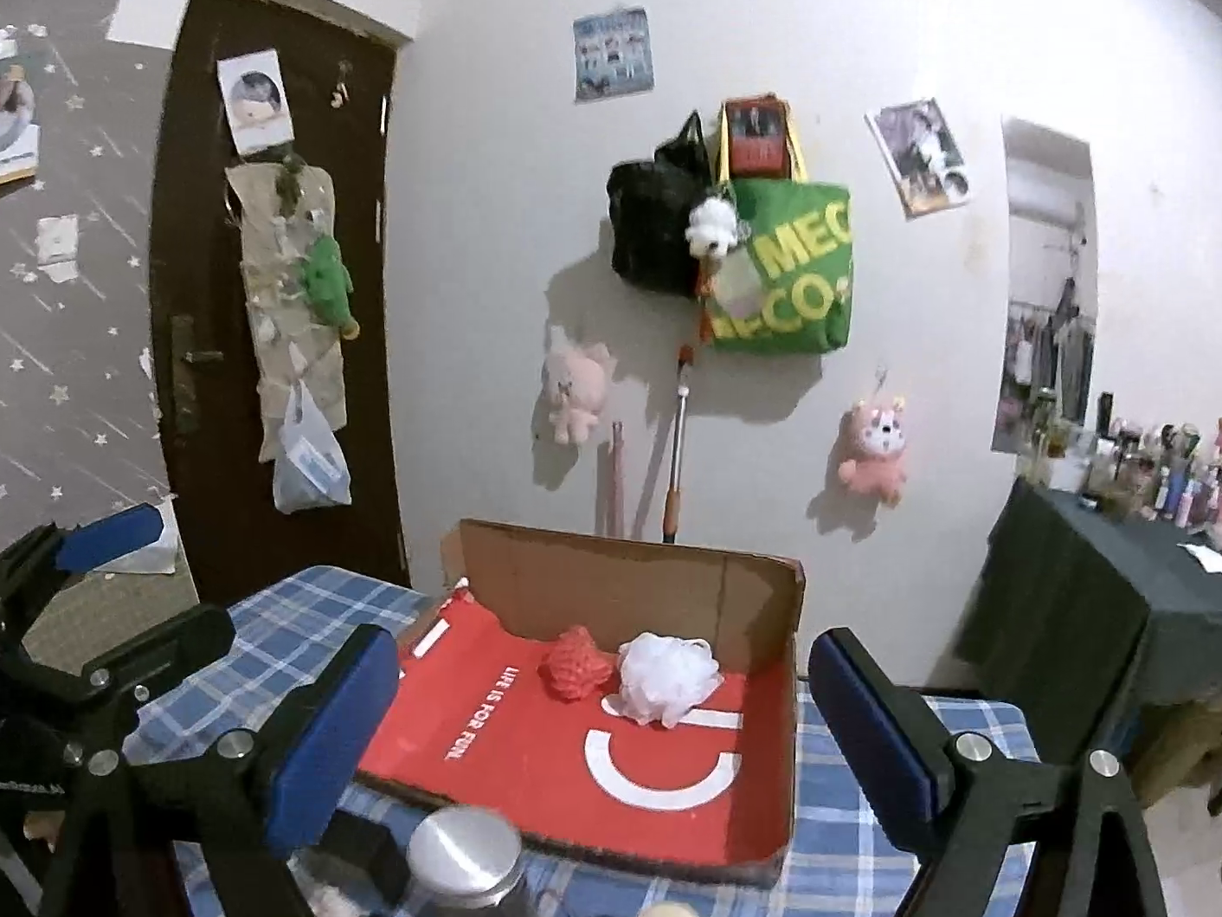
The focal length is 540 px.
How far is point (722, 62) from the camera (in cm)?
101.5
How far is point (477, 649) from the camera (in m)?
0.545
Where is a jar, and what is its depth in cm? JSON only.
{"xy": [463, 851], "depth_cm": 21.1}
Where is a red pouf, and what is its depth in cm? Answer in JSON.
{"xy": [578, 667], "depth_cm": 47.9}
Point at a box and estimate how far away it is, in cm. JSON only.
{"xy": [693, 800], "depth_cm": 37.3}
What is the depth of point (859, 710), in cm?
8.6
